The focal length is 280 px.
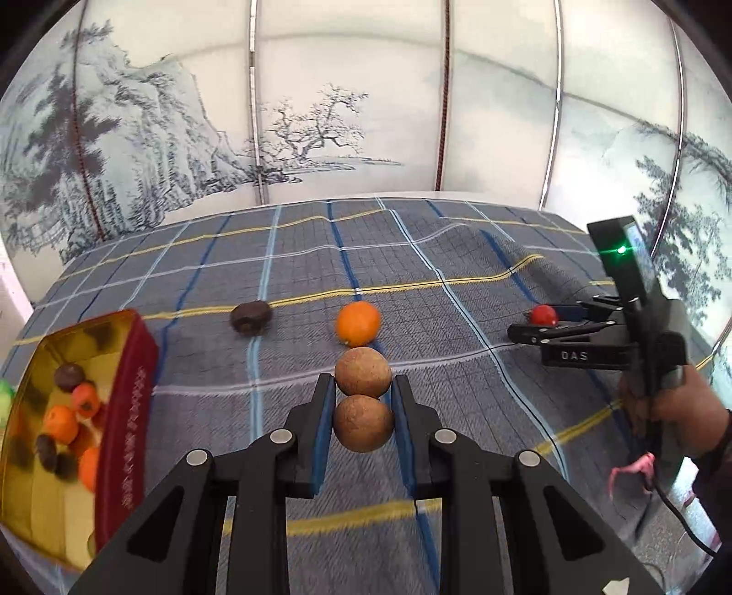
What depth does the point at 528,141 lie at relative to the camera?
69.5 centimetres

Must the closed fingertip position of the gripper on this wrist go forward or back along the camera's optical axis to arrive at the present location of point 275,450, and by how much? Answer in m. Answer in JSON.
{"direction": "back", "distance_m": 0.063}

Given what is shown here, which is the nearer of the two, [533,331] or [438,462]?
[438,462]

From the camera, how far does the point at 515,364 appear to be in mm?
223

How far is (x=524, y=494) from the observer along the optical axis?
4.8 cm

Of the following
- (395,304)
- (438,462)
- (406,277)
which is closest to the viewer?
(438,462)

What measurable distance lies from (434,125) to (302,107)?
0.35 meters

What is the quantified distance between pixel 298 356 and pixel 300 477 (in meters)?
0.17

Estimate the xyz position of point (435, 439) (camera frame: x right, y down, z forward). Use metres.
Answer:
(0.020, 0.036, 0.072)

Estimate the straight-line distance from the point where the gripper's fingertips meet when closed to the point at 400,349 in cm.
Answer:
11.2

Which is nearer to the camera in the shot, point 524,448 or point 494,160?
point 524,448

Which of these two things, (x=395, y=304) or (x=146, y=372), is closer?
(x=146, y=372)

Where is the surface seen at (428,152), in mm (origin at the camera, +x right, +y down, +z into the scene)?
(178, -435, 674)

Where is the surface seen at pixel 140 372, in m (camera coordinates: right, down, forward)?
(-0.186, 0.051, 0.175)

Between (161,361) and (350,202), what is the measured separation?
45.3cm

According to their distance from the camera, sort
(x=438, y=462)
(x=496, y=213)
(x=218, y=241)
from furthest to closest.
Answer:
(x=496, y=213)
(x=218, y=241)
(x=438, y=462)

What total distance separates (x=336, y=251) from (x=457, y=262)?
0.537 ft

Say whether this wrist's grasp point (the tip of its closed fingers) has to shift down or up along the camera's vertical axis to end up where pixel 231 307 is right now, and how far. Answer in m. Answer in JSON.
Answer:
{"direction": "up", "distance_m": 0.038}

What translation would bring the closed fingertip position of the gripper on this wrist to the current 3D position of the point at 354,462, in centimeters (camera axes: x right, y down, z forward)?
(-0.6, 6.1, 2.9)

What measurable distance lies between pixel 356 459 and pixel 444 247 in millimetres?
312

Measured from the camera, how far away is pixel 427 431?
3.09 inches

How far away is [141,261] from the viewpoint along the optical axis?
374mm

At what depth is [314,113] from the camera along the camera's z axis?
1.813 ft

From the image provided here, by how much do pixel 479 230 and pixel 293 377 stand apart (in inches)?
12.41

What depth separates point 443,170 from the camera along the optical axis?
713 mm

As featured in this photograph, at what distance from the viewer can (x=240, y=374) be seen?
212mm

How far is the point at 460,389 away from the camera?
20.5 cm
